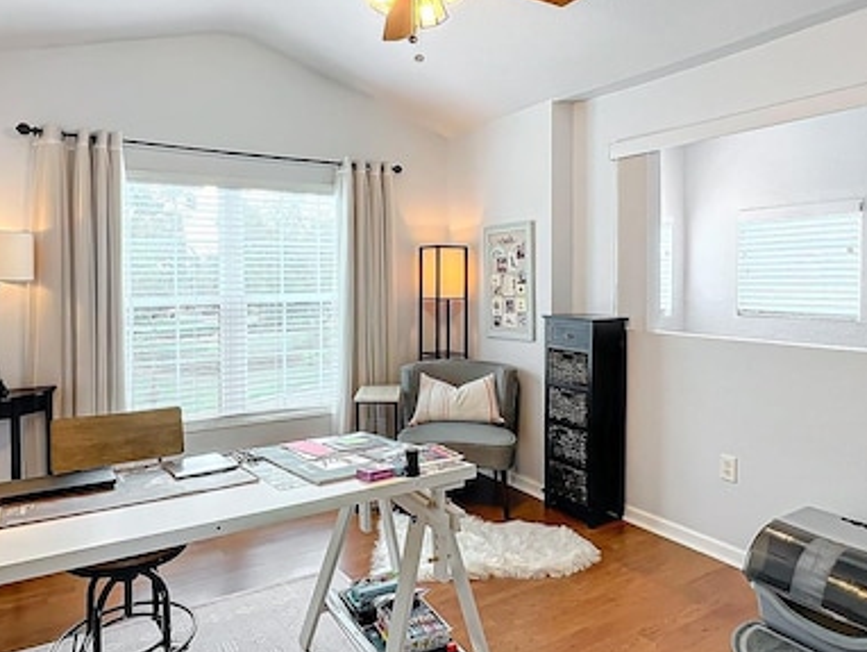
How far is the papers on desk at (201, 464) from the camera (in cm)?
203.1
